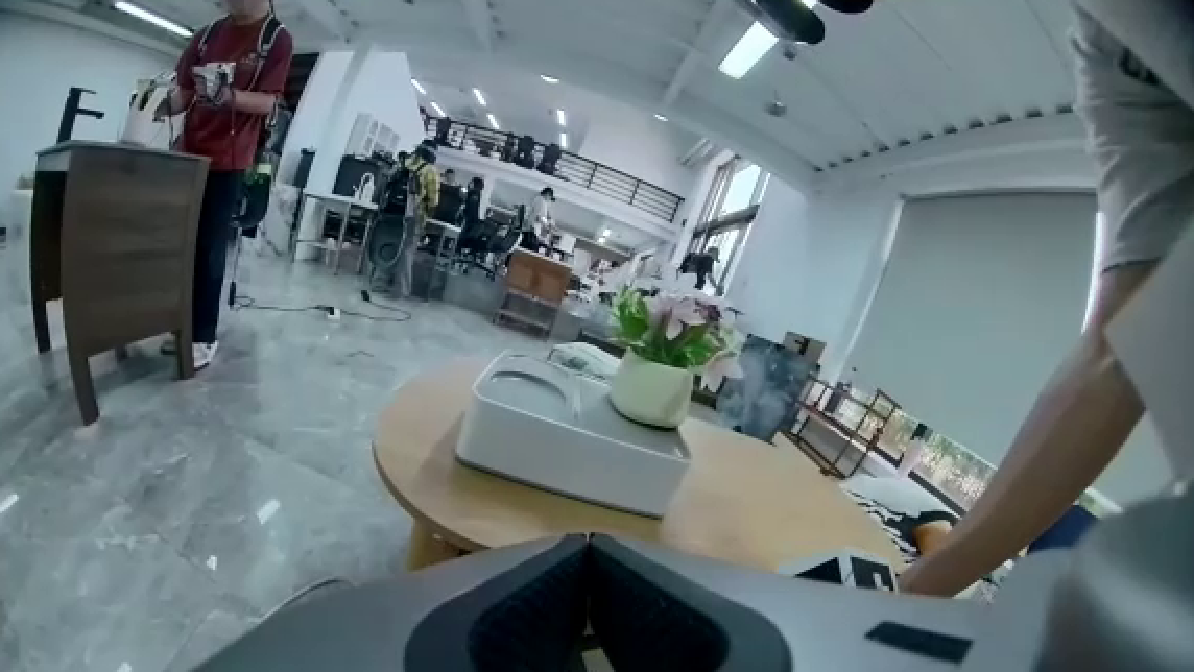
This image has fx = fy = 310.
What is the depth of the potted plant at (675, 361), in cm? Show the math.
Real span ≈ 17.0 cm
Endpoints: (673, 427), (679, 292)
Span in the image = √((679 - 673)² + (427 - 292)²) = 135 px
Depth = focal length × real span / span in the image = 310 × 17.0 / 135 = 39.0 cm
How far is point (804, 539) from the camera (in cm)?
40.1
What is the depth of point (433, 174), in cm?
229.4
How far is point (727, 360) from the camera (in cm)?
35.5
